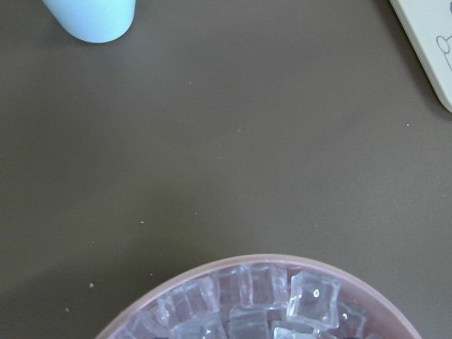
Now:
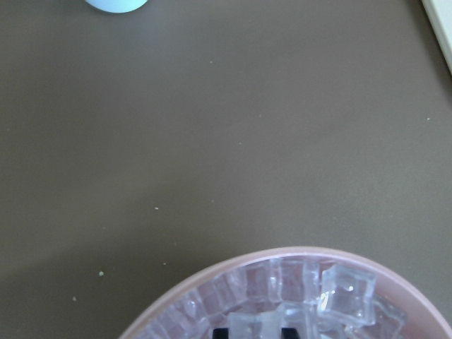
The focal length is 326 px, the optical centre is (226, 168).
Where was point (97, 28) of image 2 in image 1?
[83, 58]
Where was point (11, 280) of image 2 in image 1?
[8, 294]
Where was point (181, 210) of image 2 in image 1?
[166, 223]
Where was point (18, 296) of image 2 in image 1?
[15, 309]
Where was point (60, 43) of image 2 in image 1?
[49, 74]
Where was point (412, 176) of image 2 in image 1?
[393, 182]
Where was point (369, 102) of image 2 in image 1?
[346, 112]
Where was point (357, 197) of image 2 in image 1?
[338, 204]
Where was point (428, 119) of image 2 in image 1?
[407, 124]
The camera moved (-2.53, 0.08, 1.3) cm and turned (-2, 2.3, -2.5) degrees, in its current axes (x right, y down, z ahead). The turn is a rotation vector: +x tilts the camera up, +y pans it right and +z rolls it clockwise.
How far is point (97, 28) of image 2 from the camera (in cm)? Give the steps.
In image 1: (83, 58)
Lens distortion: small
Without the rotation = (83, 58) rotated by (2, -2.3, 2.5) degrees = (71, 36)
Shift in x = 71 - 97 = -26 px
Pixels from centre = 71 - 226 = -155 px
Depth = (focal length · move right - pixels from centre · move ahead) / shift = (326 · (-2.53) - (-155) · 1.3) / (-26) = (-824.78 - (-201.5)) / (-26) = -623.28 / (-26) = 24.0 cm
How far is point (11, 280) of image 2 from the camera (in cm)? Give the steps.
In image 1: (8, 294)
Lens distortion: small
Without the rotation = (8, 294) rotated by (2, -2.3, 2.5) degrees = (-14, 274)
Shift in x = -14 - 11 = -25 px
Pixels from centre = -14 - 226 = -240 px
Depth = (focal length · move right - pixels from centre · move ahead) / shift = (326 · (-2.53) - (-240) · 1.3) / (-25) = (-824.78 - (-312)) / (-25) = -512.78 / (-25) = 20.5 cm
